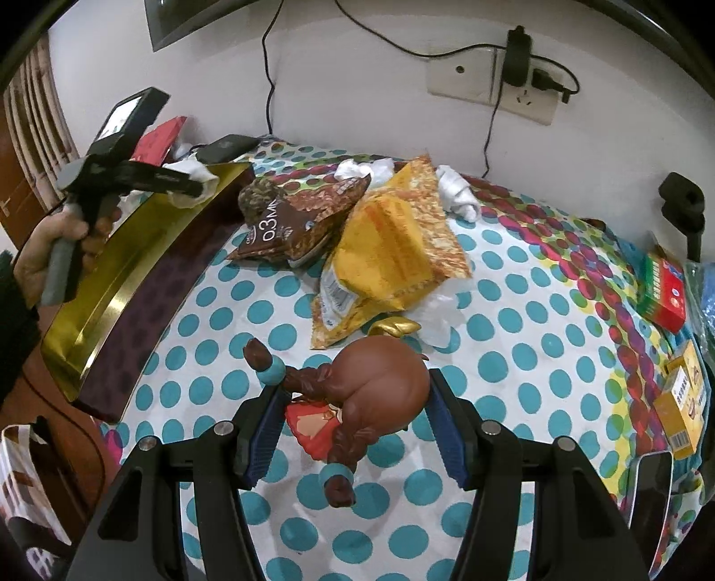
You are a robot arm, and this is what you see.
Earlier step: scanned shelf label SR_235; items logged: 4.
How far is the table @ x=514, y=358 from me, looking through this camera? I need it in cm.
about 18.4 centimetres
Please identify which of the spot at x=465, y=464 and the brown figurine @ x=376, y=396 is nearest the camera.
the spot at x=465, y=464
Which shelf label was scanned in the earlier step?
SR_235
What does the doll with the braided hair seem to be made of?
Plastic or rubber
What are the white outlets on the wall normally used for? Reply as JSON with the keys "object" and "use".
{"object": "wall outlet", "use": "supplying electricity to plugged-in devices"}
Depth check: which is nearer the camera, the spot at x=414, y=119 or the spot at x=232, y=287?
the spot at x=232, y=287
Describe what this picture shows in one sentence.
A black gripper holds a brown-haired doll with braids above a table with a dotted cloth, where crumpled wrappers lie near a gold-lined container, while a hand on the left holds another black device.
